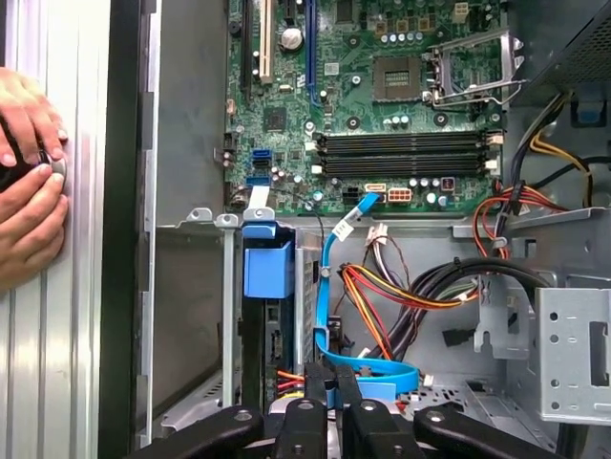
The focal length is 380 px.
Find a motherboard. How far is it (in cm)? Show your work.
Location: (357, 98)
Endpoints: (226, 108), (501, 108)
Apparent size = 501 - 226 = 275 px
Actual size ≈ 24.1 cm
Depth = focal length * actual size / apparent size = 380 * 24.1 / 275 = 33.3 cm
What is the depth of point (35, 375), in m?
0.403
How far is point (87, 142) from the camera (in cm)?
40.3
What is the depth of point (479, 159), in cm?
31.3
